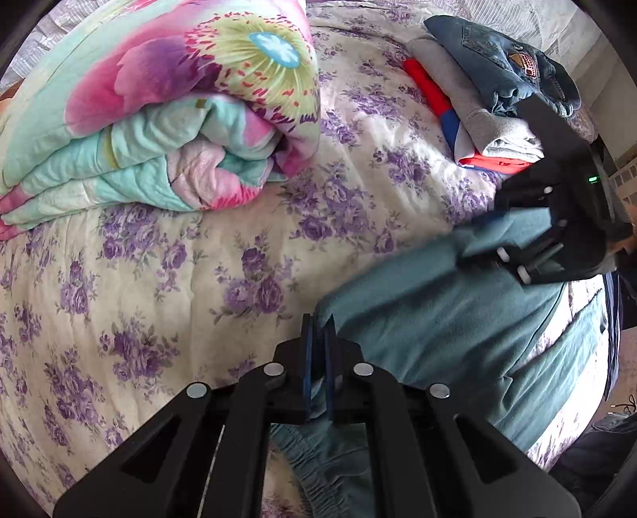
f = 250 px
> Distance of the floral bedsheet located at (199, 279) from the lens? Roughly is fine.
0.16 meters
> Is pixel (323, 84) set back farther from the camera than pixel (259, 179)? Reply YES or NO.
YES
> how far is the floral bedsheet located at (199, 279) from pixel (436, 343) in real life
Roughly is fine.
0.19 meters
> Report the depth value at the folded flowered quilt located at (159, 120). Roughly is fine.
0.10 meters
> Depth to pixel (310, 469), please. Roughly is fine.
0.12 meters
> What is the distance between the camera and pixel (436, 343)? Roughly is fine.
0.17 meters
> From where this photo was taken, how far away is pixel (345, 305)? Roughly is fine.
0.16 meters
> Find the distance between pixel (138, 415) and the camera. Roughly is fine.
0.12 meters
